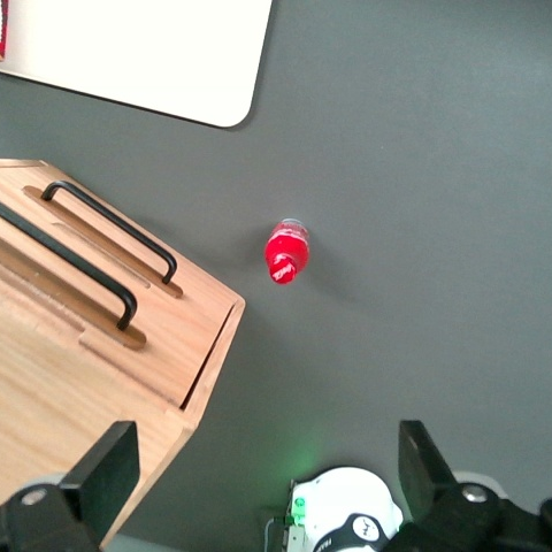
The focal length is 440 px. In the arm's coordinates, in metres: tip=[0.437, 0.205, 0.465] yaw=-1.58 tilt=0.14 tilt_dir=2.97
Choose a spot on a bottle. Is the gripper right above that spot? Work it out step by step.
Bottle: pixel (288, 246)
Where the gripper would land: (291, 239)
Offset right in the image ~ -0.004 m
Offset up in the image ~ -0.005 m
Image right, in the arm's axes = (cos(yaw), sin(yaw)) = (cos(-1.58), sin(-1.58)) = (-0.009, -1.000)
Image up, in the arm's axes = (-sin(yaw), cos(yaw)) = (1.000, -0.009)
Move = offset right * image right + offset up * image up = -0.004 * (-0.009, -1.000) + (-0.005) * (1.000, -0.009) = (-0.005, 0.004) m
New position = tip + move = (0.437, 0.205) + (-0.005, 0.004) = (0.432, 0.209) m
Distance to move = sqrt((-0.005)**2 + 0.004**2) = 0.006 m
Lined up (within 0.02 m)? 0.006 < 0.02, so yes
